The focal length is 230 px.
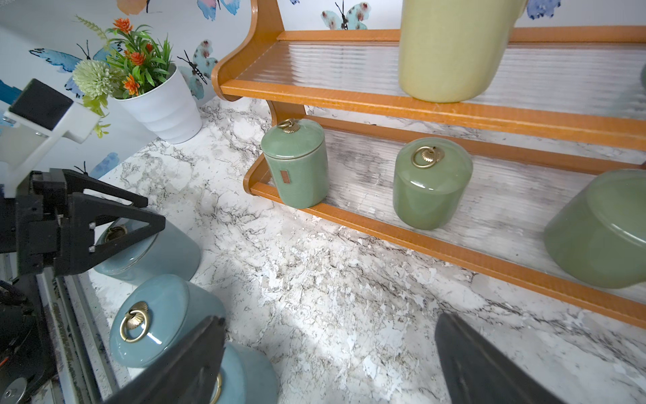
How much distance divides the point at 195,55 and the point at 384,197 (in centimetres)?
62.1

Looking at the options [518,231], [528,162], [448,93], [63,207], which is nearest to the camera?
[448,93]

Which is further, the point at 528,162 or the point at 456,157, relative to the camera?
the point at 528,162

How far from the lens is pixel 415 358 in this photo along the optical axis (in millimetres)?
222

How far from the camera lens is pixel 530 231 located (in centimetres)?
26.8

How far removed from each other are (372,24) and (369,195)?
413mm

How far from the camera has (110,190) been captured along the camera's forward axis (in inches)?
10.15

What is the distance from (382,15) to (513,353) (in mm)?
584

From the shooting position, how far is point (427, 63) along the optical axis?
0.167 m

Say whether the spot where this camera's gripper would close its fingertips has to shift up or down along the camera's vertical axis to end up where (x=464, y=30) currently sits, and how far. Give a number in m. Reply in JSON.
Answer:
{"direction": "up", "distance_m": 0.152}

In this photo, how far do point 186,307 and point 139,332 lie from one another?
0.119 ft

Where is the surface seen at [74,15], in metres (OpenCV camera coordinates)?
(-0.474, -0.326, 0.427)

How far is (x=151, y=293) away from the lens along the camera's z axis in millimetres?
214

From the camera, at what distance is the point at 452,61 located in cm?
15.9

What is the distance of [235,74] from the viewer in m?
0.280

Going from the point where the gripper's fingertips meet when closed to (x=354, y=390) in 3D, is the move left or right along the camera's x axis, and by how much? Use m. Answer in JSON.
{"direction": "right", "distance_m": 0.028}

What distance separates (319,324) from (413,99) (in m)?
0.232

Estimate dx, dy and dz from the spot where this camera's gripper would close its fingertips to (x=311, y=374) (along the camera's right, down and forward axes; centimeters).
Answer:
(-1.4, 11.4, 13.3)

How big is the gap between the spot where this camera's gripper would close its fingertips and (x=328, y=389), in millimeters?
174

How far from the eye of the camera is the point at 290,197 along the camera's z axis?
29.8 centimetres

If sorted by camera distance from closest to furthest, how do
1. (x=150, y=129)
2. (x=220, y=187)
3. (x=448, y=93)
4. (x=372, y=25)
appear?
(x=448, y=93) < (x=220, y=187) < (x=150, y=129) < (x=372, y=25)

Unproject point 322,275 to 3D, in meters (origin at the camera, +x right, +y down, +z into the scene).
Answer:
(-0.003, 0.088, 0.284)

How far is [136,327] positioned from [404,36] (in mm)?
314

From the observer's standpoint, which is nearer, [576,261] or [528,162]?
[576,261]

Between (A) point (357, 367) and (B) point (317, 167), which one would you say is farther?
(B) point (317, 167)

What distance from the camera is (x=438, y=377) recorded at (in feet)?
0.693

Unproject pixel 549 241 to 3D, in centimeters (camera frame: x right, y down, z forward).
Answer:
(23.0, 3.9, 23.0)
